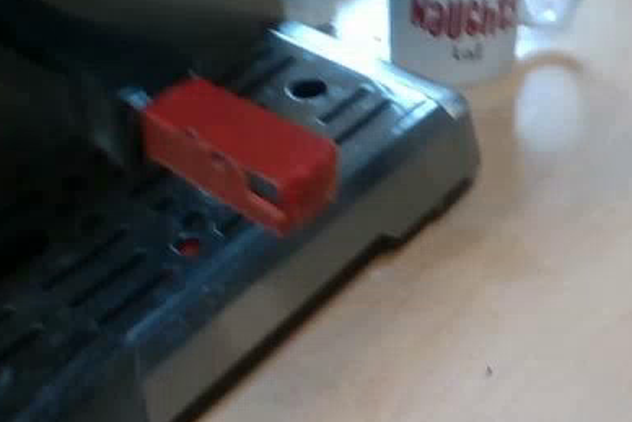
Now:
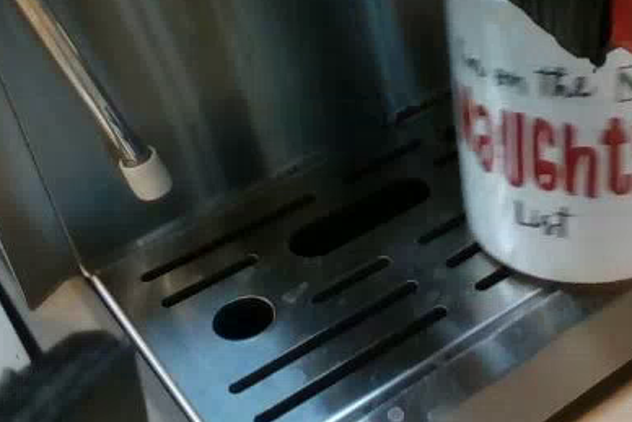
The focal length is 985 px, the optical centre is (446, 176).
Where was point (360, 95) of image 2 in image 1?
out of view
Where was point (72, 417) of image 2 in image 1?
on the gripper
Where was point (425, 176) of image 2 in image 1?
[47, 224]
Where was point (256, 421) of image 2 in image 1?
out of view
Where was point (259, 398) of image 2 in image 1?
out of view
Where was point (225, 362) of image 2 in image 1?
out of view
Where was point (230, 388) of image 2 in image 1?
out of view
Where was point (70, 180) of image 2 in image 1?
out of view
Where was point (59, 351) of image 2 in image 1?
on the gripper
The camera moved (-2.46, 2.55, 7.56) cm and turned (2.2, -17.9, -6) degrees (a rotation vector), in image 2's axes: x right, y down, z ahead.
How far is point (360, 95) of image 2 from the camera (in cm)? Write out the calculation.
In image 1: out of view, so can't triangulate
Depth by eye ≈ 37.5 cm
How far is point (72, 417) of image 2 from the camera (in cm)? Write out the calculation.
In image 1: it moves with the camera, so can't triangulate
Depth by eye ≈ 10.1 cm
